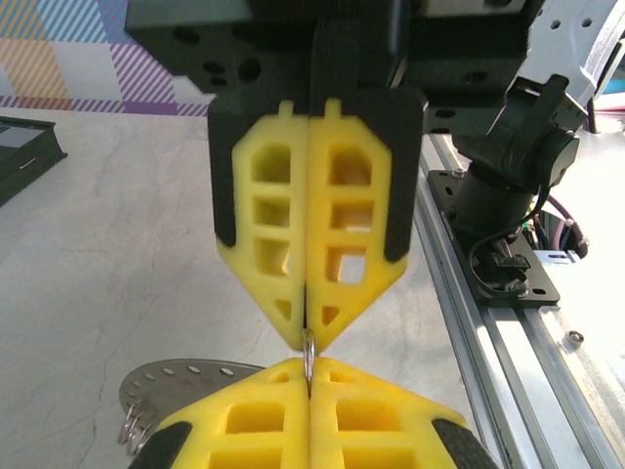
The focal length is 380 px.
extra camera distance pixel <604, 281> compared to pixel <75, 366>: 8.5 centimetres.
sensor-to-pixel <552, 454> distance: 23.0 centimetres.
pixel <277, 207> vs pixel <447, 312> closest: Pixel <277, 207>.
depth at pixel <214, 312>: 29.9 centimetres.
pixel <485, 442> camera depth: 23.4 centimetres.
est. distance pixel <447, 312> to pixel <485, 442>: 10.0 centimetres.
